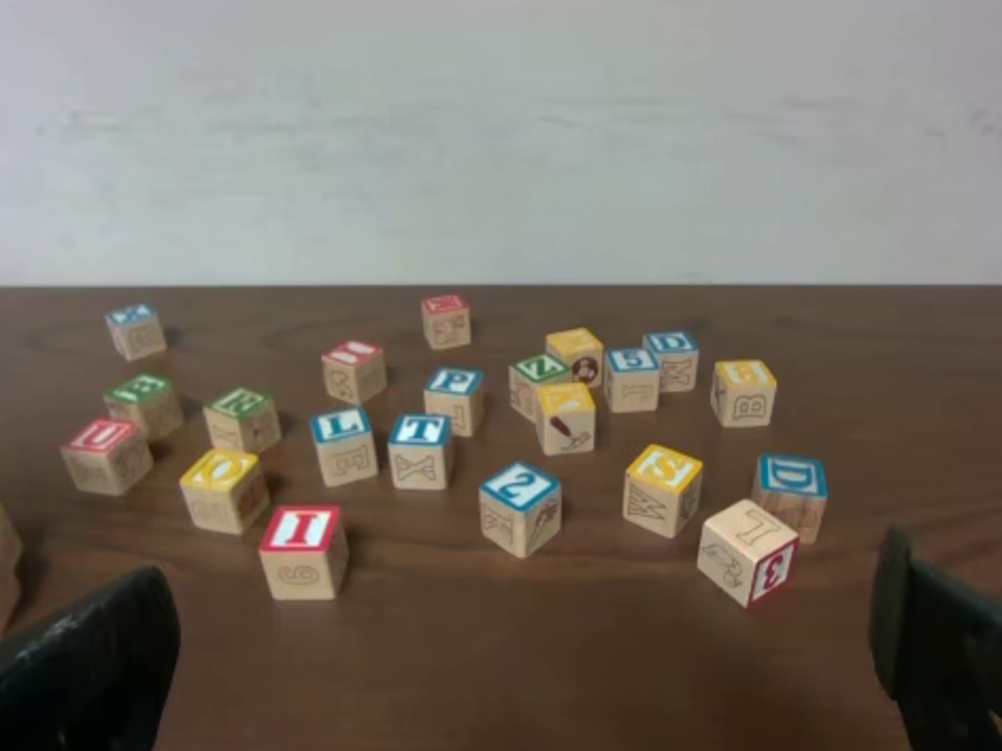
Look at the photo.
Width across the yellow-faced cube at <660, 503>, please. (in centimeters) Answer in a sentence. The breadth of the yellow-faced cube at <660, 503> is about 3.8 cm.
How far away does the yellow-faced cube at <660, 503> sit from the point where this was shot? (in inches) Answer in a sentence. The distance from the camera to the yellow-faced cube at <660, 503> is 13.4 in.
